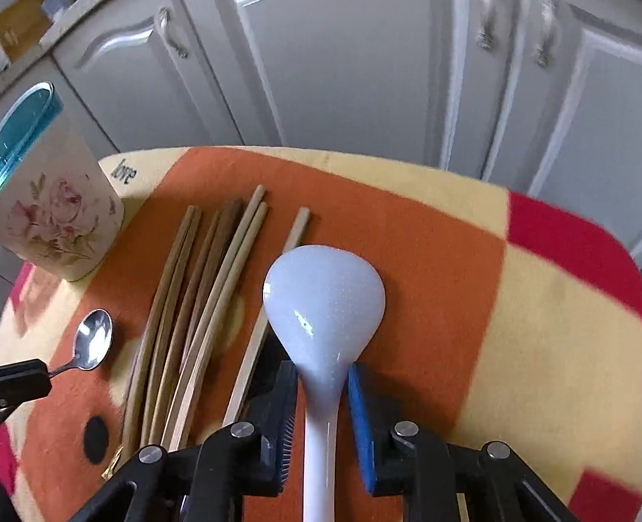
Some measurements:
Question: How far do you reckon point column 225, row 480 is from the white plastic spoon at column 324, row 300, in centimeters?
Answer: 8.7 cm

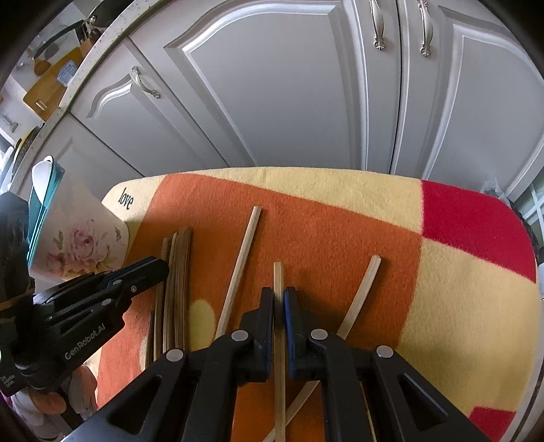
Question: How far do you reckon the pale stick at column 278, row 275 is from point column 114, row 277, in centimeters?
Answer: 12.4 cm

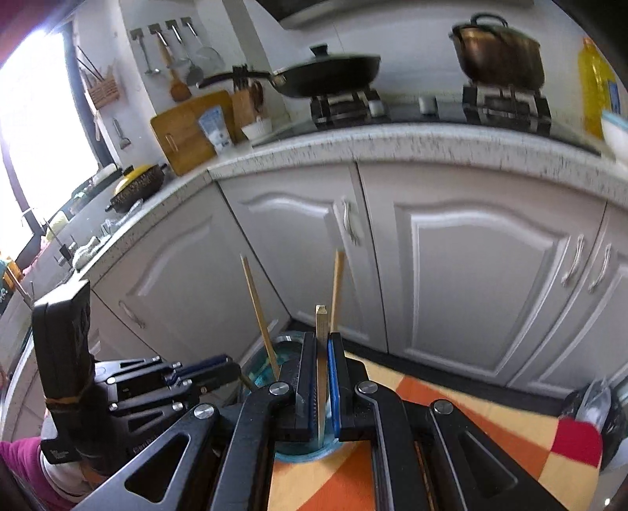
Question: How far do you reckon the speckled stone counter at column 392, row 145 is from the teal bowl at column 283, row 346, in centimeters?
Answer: 29.9 cm

